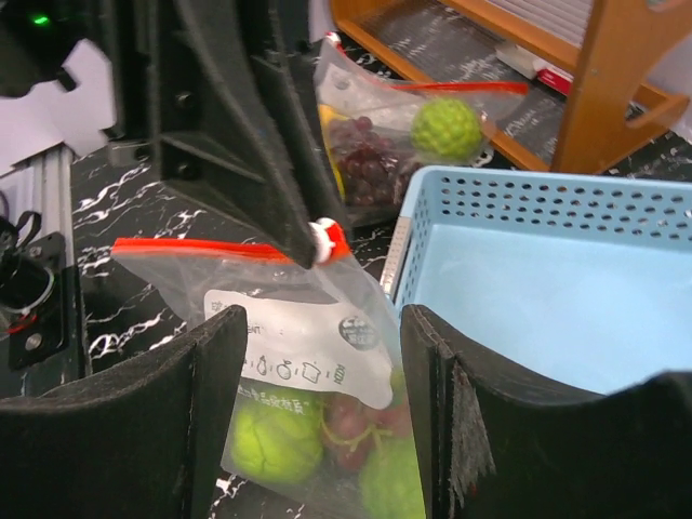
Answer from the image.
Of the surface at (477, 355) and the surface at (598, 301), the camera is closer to the surface at (477, 355).
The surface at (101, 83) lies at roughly 664 millimeters from the camera.
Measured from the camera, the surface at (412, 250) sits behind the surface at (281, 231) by 242 millimeters.
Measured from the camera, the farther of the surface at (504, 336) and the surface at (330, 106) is the surface at (330, 106).
